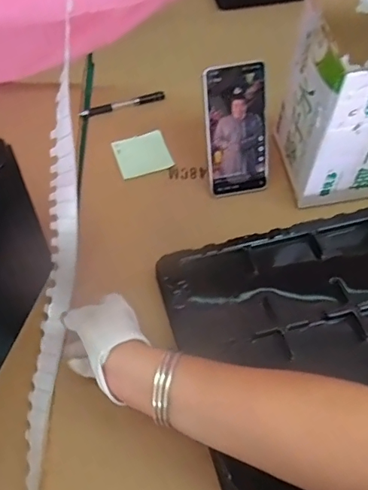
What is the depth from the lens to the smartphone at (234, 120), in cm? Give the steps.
Edge pixels: (233, 64), (240, 193)
Physical size across the view ~ 16.5 cm
Apparent size = sqrt((240 - 233)**2 + (193 - 64)**2) = 129 px
Focal length ~ 490 px
Depth = focal length * physical size / apparent size = 490 * 16.5 / 129 = 62.7 cm
